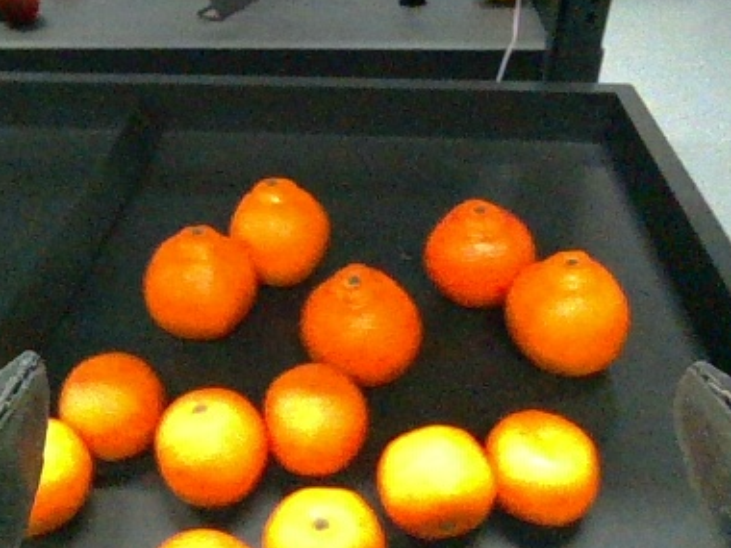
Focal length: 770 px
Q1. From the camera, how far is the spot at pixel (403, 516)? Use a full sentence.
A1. The spot at pixel (403, 516) appears at a camera distance of 50.7 cm.

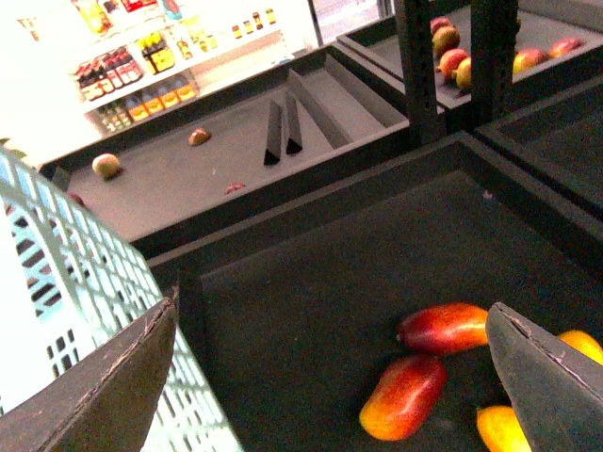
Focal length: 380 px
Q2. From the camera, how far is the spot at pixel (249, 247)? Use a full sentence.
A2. The spot at pixel (249, 247) appears at a camera distance of 76.1 cm.

